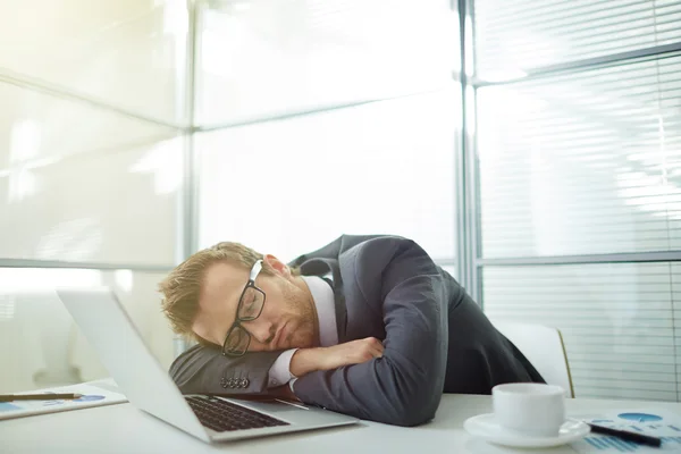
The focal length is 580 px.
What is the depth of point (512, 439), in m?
0.81
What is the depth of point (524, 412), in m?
0.79
